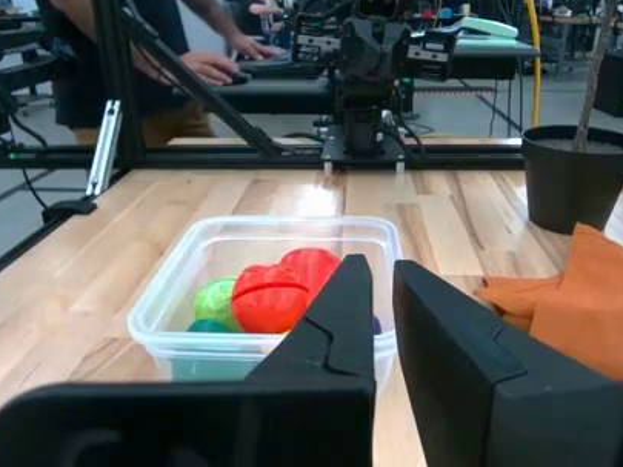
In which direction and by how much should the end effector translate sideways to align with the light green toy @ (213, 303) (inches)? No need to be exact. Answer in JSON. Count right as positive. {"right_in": -4}
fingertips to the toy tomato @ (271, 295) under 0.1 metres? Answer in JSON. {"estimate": false}
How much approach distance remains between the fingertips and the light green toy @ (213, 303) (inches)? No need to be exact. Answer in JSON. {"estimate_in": 8}
